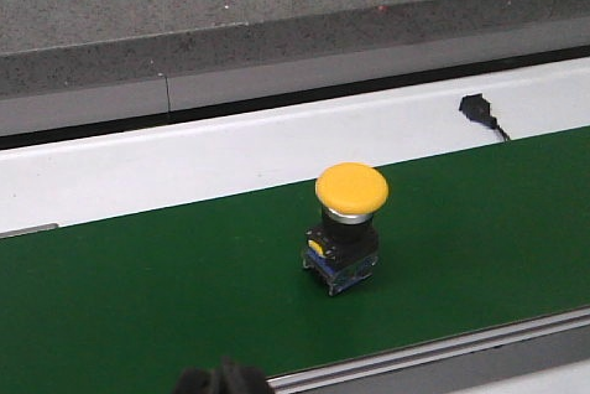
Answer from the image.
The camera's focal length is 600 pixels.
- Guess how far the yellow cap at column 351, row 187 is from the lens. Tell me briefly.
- The camera sees the yellow cap at column 351, row 187 at a depth of 0.323 m.
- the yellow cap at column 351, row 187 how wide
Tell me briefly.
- To grasp the yellow cap at column 351, row 187, the gripper must open about 0.037 m.
